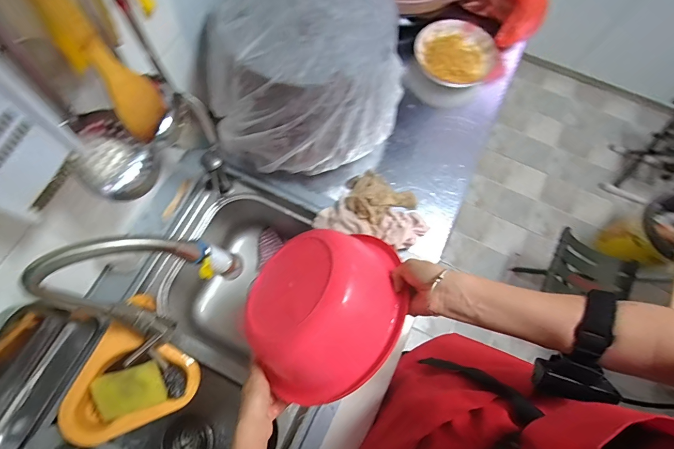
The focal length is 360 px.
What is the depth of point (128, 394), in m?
0.628
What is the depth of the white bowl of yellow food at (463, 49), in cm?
87.4
